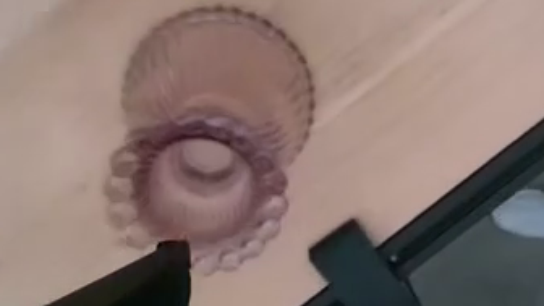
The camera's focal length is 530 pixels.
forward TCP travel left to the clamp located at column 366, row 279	10 cm
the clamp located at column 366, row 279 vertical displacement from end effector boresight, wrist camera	6 cm down
